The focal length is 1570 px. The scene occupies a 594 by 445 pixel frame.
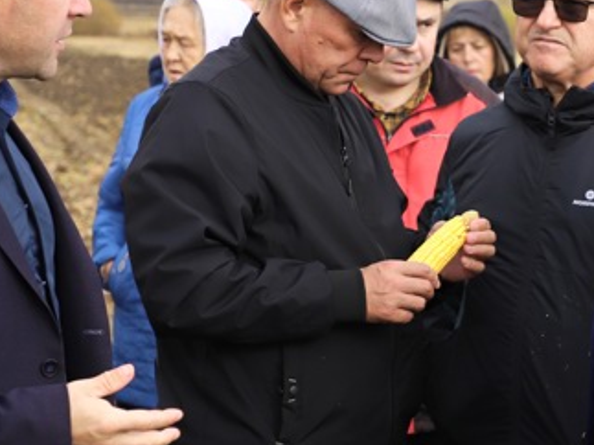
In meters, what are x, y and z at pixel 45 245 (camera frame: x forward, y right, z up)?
(3.03, -0.47, -0.04)

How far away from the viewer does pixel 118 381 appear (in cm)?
283

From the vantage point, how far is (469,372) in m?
3.98

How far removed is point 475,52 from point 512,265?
2854 mm

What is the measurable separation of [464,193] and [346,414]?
77 cm

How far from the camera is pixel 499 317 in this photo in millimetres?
3947

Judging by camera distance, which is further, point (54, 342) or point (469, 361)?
point (469, 361)

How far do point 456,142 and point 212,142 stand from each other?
3.12 ft

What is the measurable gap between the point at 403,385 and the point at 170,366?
0.57m

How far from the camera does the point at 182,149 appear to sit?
11.7 feet

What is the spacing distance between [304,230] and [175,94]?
0.43 metres

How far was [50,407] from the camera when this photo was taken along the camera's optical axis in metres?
2.73

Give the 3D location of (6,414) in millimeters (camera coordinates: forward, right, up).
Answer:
(2687, -478, -319)

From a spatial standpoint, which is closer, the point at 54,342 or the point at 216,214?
the point at 54,342

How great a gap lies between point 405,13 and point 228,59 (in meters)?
0.44

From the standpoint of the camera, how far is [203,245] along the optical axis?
3.56 meters

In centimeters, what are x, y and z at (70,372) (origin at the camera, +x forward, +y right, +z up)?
(317, -44, -29)

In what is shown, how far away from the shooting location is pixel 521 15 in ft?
13.6

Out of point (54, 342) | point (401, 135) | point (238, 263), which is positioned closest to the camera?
point (54, 342)

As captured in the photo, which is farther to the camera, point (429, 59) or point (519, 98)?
point (429, 59)

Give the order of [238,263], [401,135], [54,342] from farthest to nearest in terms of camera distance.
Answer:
[401,135] → [238,263] → [54,342]

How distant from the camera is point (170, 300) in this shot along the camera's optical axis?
11.5ft

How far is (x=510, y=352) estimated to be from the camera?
3921 millimetres
